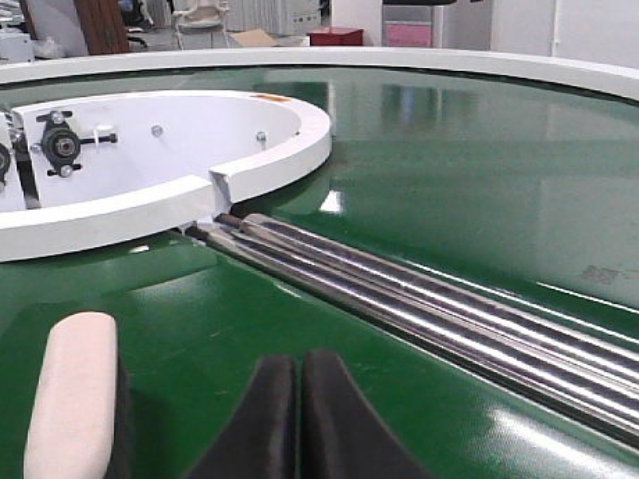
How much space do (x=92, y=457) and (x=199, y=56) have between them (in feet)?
4.882

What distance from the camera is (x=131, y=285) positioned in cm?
55.9

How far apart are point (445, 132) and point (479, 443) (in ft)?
2.161

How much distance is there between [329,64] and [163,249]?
103.9 cm

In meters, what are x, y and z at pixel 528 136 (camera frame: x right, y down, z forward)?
(0.277, -0.136, 0.927)

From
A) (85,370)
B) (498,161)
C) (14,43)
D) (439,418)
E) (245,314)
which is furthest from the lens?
(14,43)

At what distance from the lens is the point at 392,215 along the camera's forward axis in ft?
2.243

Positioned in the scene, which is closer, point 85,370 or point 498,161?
point 85,370

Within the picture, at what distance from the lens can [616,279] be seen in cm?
54.0

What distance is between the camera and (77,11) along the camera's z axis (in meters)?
1.970

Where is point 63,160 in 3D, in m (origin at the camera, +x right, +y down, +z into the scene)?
(-0.411, -0.127, 1.095)

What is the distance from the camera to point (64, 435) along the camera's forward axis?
29.5cm

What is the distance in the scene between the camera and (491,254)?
1.933ft

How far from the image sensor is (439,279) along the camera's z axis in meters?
0.554

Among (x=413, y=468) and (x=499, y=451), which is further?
(x=499, y=451)

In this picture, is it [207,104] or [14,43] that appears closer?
[207,104]

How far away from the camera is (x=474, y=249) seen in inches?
23.73

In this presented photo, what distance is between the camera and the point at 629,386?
1.368 feet

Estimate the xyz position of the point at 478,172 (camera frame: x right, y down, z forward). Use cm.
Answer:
(18.1, -7.6, 79.4)

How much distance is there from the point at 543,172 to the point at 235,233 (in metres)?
0.360

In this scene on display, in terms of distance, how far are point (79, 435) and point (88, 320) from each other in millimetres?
107

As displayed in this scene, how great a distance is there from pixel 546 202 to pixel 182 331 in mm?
400

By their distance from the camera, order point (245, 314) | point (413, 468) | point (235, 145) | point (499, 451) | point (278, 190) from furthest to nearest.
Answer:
point (235, 145) > point (278, 190) > point (245, 314) > point (499, 451) > point (413, 468)
